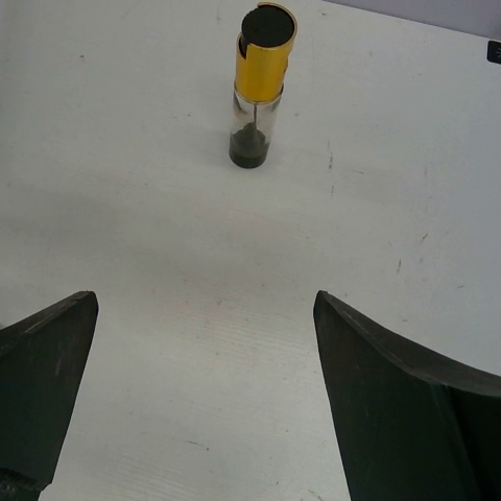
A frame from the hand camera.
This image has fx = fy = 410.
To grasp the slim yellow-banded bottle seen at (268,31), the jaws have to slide right.
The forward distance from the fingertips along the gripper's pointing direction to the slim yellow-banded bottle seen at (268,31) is 8.8 in.
